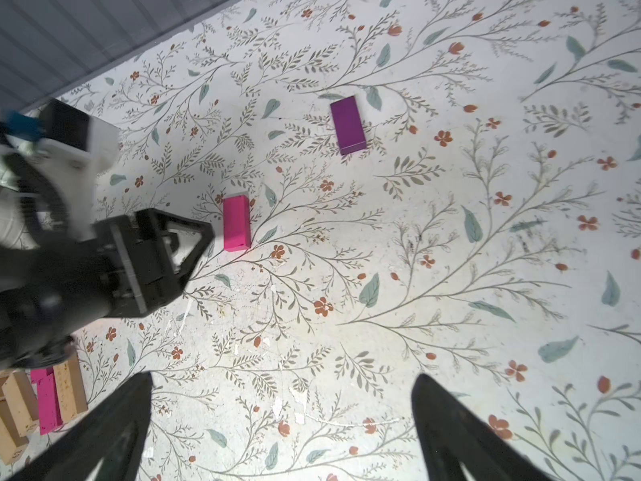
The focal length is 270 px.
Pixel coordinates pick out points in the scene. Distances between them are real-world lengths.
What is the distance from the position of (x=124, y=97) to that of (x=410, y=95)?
446 mm

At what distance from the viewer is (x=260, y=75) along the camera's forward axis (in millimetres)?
368

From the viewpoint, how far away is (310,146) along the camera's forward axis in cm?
33.0

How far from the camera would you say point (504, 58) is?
314mm

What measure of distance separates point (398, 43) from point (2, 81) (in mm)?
705

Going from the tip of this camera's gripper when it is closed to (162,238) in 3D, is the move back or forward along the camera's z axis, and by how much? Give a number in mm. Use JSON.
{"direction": "forward", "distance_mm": 89}

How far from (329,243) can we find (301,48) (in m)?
0.260

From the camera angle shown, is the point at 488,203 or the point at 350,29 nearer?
the point at 488,203

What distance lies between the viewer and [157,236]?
17.7 cm

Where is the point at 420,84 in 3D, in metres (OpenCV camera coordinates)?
(0.110, -0.166, 0.324)

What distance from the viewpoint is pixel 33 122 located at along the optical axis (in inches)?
5.99

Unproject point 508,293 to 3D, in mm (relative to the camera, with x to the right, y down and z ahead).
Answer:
(163, 43, 265)

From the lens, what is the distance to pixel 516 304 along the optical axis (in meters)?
0.262

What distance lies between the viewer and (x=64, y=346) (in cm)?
14.1

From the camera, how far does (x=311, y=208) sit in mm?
312

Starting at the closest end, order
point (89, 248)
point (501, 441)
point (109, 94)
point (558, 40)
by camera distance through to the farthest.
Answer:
point (501, 441) < point (89, 248) < point (558, 40) < point (109, 94)

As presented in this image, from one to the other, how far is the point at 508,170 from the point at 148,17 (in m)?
0.560

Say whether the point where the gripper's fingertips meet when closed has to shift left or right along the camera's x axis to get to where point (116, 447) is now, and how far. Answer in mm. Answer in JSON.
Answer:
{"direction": "left", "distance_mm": 48}

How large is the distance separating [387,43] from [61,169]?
364 mm

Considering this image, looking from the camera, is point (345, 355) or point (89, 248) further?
point (345, 355)

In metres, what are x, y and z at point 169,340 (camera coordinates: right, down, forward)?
(-0.183, 0.113, 0.304)

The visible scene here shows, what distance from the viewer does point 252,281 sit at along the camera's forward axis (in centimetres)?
30.5

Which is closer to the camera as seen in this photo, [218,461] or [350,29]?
[218,461]

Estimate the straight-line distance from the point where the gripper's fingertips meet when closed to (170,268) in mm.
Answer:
132

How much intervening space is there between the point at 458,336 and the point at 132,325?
0.367 metres

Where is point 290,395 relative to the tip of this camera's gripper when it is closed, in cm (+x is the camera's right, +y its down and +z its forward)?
(-1.9, 9.6, 17.7)

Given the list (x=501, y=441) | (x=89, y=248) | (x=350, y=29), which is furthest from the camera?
(x=350, y=29)
